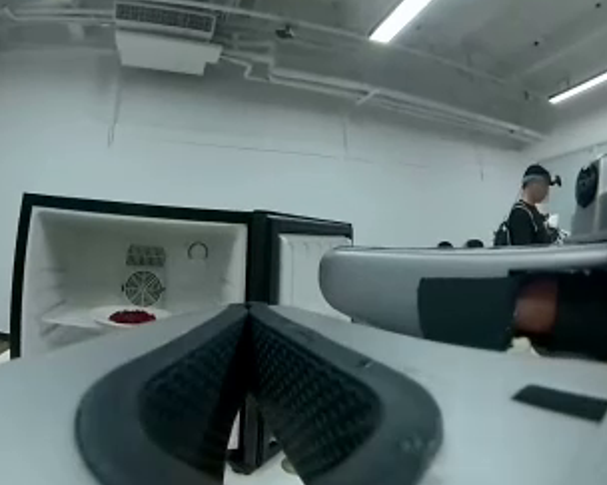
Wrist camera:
**Question:** What is the Euclidean distance between the food near (128, 316) and pixel (366, 150)? Use metres. Format: JSON
**Answer:** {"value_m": 3.41}

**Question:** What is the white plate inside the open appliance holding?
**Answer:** The white plate is holding something dark red that looks like food.

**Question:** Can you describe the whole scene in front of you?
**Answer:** My dark, textured gripper fingers are in the foreground, facing an open, black-edged appliance with a white interior and a plate of something red inside. A grey, rounded piece of equipment is on the right, and behind it a person in a black cap and dark clothes stands in the background. The room has white walls, exposed pipes along the ceiling and bright strip lights.

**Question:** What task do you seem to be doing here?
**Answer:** I seem to be putting a plate of red food into the open appliance or taking it out, though one picture can't show which.

